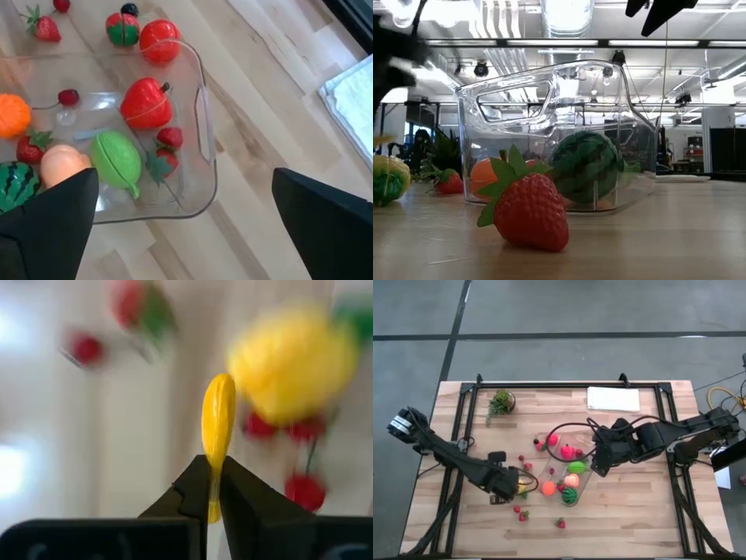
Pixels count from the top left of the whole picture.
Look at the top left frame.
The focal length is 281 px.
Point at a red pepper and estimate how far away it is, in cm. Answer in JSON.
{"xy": [147, 103], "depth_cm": 30.8}
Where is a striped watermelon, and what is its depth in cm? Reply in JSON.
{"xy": [3, 189], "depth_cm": 26.5}
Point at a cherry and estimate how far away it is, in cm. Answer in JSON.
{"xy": [70, 97], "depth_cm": 34.0}
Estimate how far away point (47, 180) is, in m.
0.297
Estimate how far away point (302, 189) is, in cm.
9.3
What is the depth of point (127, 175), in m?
0.301
